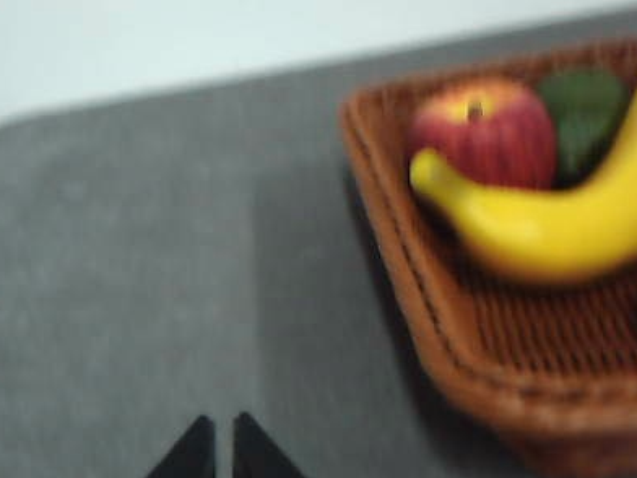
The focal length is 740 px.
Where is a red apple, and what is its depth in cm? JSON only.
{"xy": [489, 124], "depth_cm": 33.1}
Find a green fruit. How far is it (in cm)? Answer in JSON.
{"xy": [587, 99], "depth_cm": 36.6}
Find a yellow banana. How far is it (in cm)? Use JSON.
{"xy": [543, 238], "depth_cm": 29.2}
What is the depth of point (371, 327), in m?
0.343
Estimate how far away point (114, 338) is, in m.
0.373
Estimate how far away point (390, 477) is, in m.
0.267
